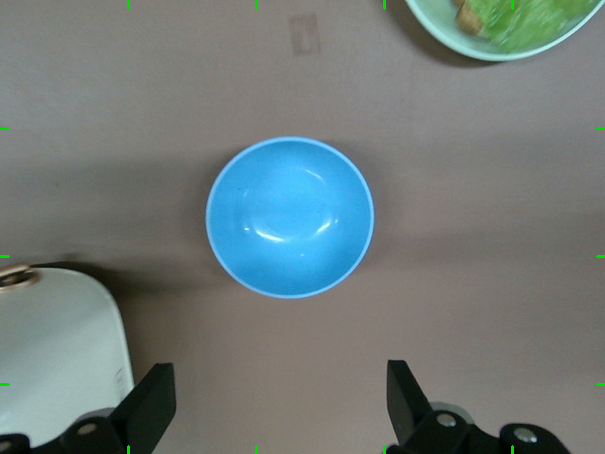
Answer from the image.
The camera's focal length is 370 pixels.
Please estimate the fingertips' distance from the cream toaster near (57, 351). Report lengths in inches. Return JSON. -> {"result_in": 8.0}
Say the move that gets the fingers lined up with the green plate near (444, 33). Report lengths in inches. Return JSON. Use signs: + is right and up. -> {"right_in": 4.8, "up_in": 8.2}
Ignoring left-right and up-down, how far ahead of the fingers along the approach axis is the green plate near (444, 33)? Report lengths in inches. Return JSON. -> {"result_in": 5.7}
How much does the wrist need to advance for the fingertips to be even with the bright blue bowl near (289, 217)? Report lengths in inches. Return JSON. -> {"result_in": 6.9}
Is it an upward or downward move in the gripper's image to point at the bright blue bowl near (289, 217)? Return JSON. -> {"result": "up"}
